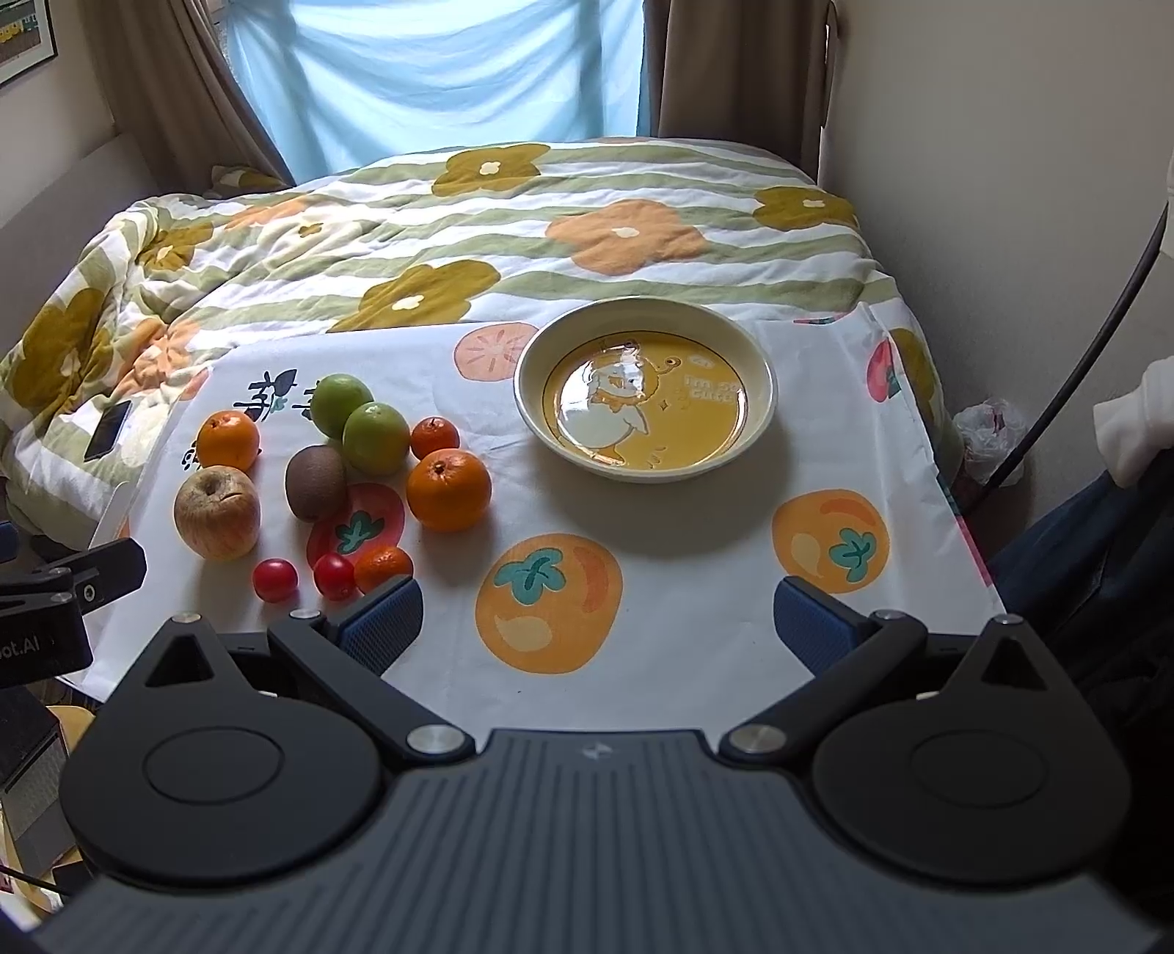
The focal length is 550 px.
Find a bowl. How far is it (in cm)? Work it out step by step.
Pixel: (633, 389)
Endpoints: (514, 389), (776, 389)
Apparent size = 776 - 514 = 262 px
True size ≈ 19.8 cm
Distance = focal length · true size / apparent size = 550 · 19.8 / 262 = 41.6 cm
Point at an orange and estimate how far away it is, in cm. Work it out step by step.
Pixel: (450, 488)
Endpoints: (448, 448), (448, 531)
Apparent size = 531 - 448 = 83 px
True size ≈ 5.5 cm
Distance = focal length · true size / apparent size = 550 · 5.5 / 83 = 36.4 cm
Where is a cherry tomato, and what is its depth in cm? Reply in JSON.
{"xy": [275, 577], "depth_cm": 32.0}
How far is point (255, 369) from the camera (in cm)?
49.2
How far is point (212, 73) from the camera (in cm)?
104.5
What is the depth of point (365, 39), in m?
1.18
